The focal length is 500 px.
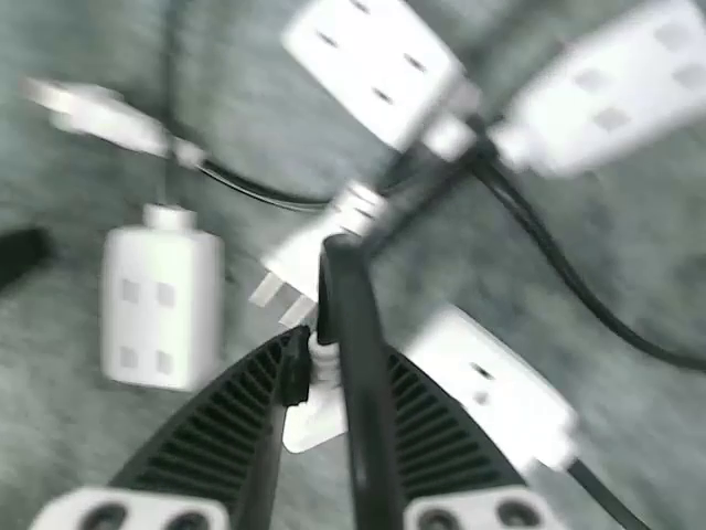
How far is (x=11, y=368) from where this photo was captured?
184 millimetres

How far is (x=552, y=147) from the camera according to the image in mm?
137

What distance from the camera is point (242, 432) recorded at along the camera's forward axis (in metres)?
0.092

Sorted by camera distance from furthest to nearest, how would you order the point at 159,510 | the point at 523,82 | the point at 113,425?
1. the point at 113,425
2. the point at 523,82
3. the point at 159,510

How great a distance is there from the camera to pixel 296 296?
0.169 m

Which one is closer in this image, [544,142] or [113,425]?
[544,142]

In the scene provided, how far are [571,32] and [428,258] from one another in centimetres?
8.0

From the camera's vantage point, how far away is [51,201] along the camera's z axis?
17.4cm

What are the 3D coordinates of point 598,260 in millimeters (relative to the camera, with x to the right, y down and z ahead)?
(74, -2, 157)

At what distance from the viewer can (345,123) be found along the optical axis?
160 mm

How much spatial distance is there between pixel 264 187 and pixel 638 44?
115 millimetres

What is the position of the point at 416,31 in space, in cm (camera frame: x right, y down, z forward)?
(1.4, -6.3, 13.5)

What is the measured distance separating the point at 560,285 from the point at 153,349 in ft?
0.425

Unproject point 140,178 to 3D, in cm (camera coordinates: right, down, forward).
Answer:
(-7.6, -3.0, 17.0)

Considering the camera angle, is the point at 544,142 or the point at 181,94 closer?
the point at 544,142

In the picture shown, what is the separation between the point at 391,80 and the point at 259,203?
6.0cm

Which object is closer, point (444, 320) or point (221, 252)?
point (444, 320)

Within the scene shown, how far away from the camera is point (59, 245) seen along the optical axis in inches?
6.92

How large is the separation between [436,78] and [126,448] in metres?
0.168

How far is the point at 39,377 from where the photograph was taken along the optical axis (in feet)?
0.602

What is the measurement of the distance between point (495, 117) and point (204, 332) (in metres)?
0.115

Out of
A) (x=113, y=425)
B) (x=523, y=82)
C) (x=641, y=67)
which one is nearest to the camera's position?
(x=641, y=67)

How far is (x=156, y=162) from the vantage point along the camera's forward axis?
0.553 ft
